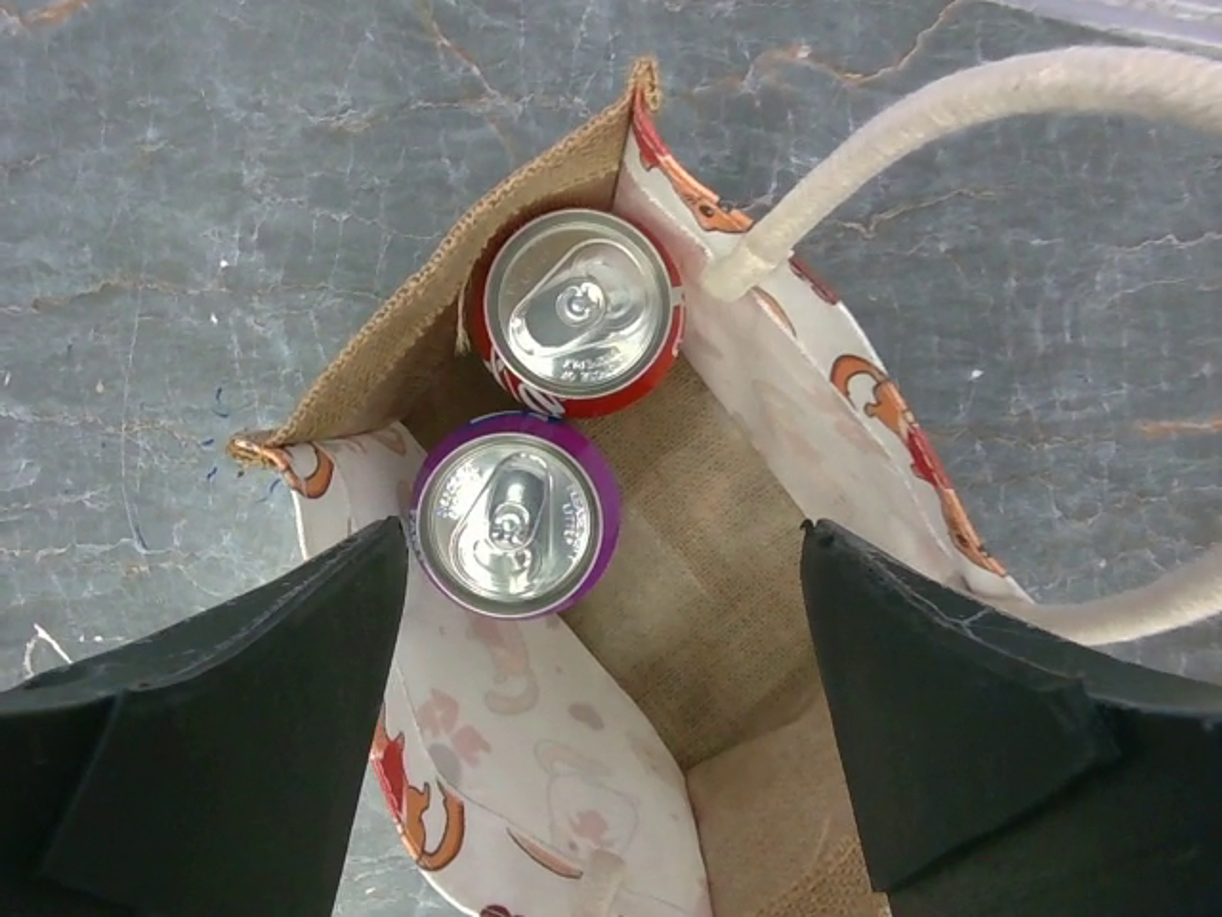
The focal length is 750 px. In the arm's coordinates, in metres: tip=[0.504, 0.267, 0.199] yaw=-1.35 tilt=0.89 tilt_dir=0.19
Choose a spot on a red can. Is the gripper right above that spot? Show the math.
Red can: pixel (577, 312)
Spot straight below the gripper: (595, 519)
Error right in the picture ≈ -0.004 m
Error up in the picture ≈ 0.059 m
Picture right, in the arm's axes = (cos(yaw), sin(yaw)) = (cos(-1.35), sin(-1.35)) = (0.219, -0.976)
Picture up, in the arm's axes = (-sin(yaw), cos(yaw)) = (0.976, 0.219)
Move = error right × picture right + error up × picture up = -0.004 × (0.219, -0.976) + 0.059 × (0.976, 0.219) = (0.057, 0.017) m
Target = tip + move = (0.504, 0.267) + (0.057, 0.017) = (0.561, 0.284) m
Distance to move = √(0.057² + 0.017²) = 0.059 m
Lined up (within 0.02 m)? 0.059 ≥ 0.02, so no
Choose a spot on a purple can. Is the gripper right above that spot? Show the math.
Purple can: pixel (512, 518)
Spot straight below the gripper: (595, 519)
Error right in the picture ≈ -0.023 m
Error up in the picture ≈ 0.001 m
Picture right, in the arm's axes = (cos(yaw), sin(yaw)) = (cos(-1.35), sin(-1.35)) = (0.219, -0.976)
Picture up, in the arm's axes = (-sin(yaw), cos(yaw)) = (0.976, 0.219)
Move = error right × picture right + error up × picture up = -0.023 × (0.219, -0.976) + 0.001 × (0.976, 0.219) = (-0.004, 0.023) m
Target = tip + move = (0.504, 0.267) + (-0.004, 0.023) = (0.500, 0.290) m
Distance to move = √((-0.004)² + 0.023²) = 0.023 m
Lined up (within 0.02 m)? 0.023 ≥ 0.02, so no
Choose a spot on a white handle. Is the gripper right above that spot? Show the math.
White handle: pixel (898, 144)
Spot straight below the gripper: (595, 519)
Error right in the picture ≈ 0.055 m
Error up in the picture ≈ 0.075 m
Picture right, in the arm's axes = (cos(yaw), sin(yaw)) = (cos(-1.35), sin(-1.35)) = (0.219, -0.976)
Picture up, in the arm's axes = (-sin(yaw), cos(yaw)) = (0.976, 0.219)
Move = error right × picture right + error up × picture up = 0.055 × (0.219, -0.976) + 0.075 × (0.976, 0.219) = (0.085, -0.037) m
Target = tip + move = (0.504, 0.267) + (0.085, -0.037) = (0.589, 0.230) m
Distance to move = √(0.085² + (-0.037)²) = 0.093 m
Lined up (within 0.02 m)? 0.093 ≥ 0.02, so no
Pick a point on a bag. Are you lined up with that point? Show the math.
Bag: pixel (726, 575)
Spot straight below the gripper: (595, 519)
Error right in the picture ≈ 0.061 m
Error up in the picture ≈ -0.034 m
Picture right, in the arm's axes = (cos(yaw), sin(yaw)) = (cos(-1.35), sin(-1.35)) = (0.219, -0.976)
Picture up, in the arm's axes = (-sin(yaw), cos(yaw)) = (0.976, 0.219)
Move = error right × picture right + error up × picture up = 0.061 × (0.219, -0.976) + (-0.034) × (0.976, 0.219) = (-0.020, -0.067) m
Target = tip + move = (0.504, 0.267) + (-0.020, -0.067) = (0.484, 0.200) m
Distance to move = √((-0.020)² + (-0.067)²) = 0.070 m
Lined up (within 0.02 m)? 0.070 ≥ 0.02, so no
